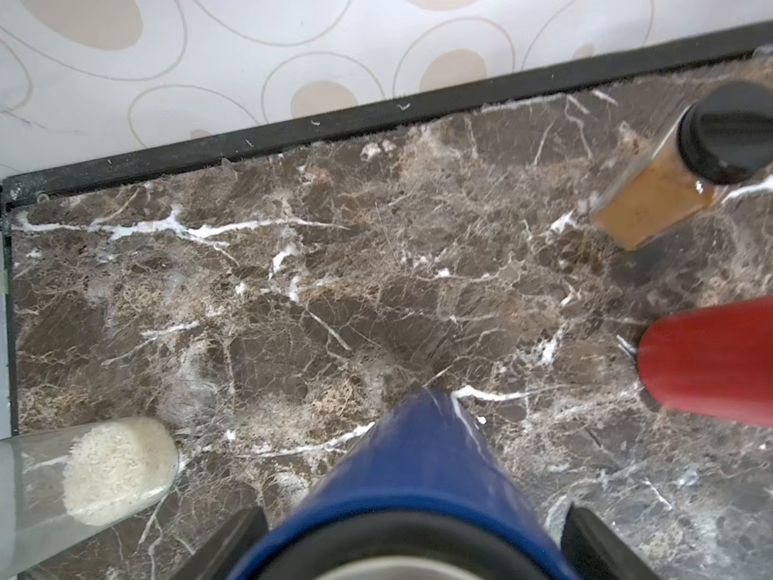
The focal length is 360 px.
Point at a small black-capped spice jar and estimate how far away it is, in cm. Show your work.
Location: (724, 140)
Edges: (665, 130), (717, 201)
Size in the image = √((717 − 665)² + (201 − 130)²) = 88 px
Actual size ≈ 4.3 cm
Distance from the camera = focal length × actual size / size in the image = 360 × 4.3 / 88 = 17.6 cm
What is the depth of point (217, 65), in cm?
26.0
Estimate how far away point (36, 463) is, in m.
0.186
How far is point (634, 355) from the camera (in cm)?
26.3
